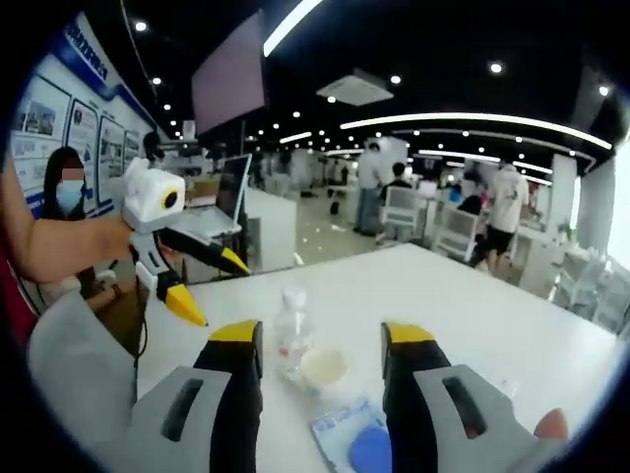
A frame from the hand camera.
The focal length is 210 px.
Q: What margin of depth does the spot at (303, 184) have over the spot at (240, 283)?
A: Looks like 4.74 m.
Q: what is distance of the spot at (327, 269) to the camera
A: About 0.74 m.
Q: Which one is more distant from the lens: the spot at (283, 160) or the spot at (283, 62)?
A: The spot at (283, 160) is further away.
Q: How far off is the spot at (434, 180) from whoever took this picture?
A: Its depth is about 2.97 m.
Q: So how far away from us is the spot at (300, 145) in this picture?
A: It's 5.02 m away.
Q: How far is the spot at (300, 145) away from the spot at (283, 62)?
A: It's about 2.74 m.
